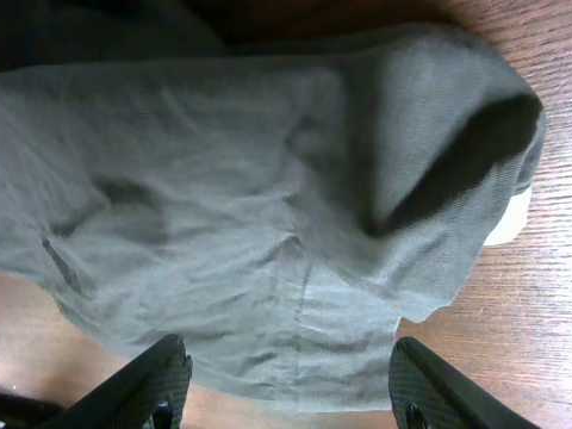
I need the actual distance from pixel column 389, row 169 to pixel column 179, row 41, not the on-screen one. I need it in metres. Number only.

0.086

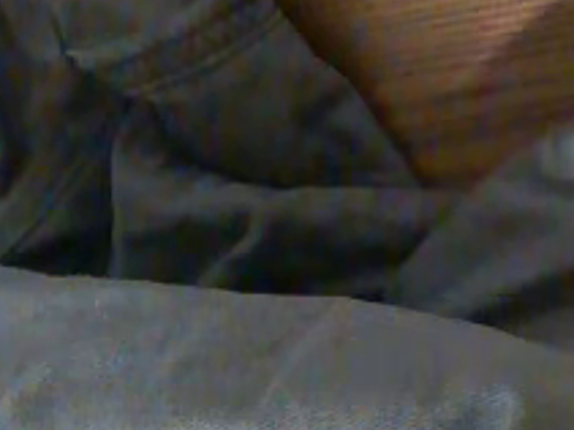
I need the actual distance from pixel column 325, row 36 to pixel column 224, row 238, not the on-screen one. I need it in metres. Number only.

0.061

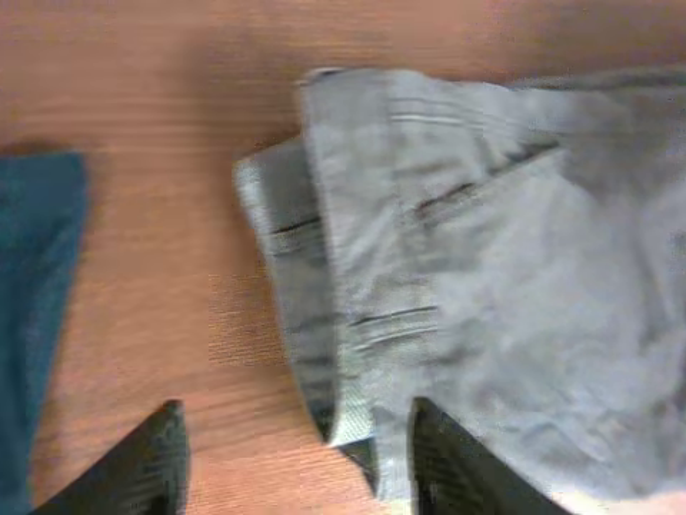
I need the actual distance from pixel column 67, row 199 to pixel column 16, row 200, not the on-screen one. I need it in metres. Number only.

0.024

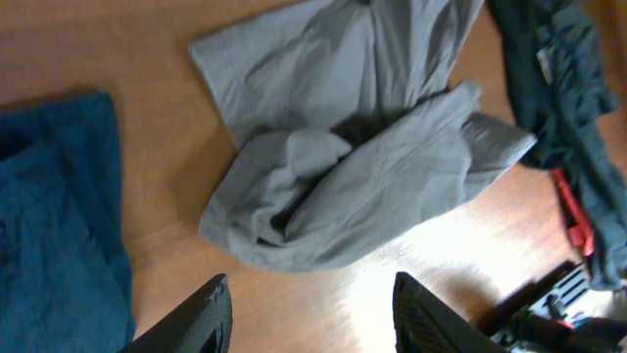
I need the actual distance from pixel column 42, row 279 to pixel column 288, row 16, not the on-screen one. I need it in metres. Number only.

0.388

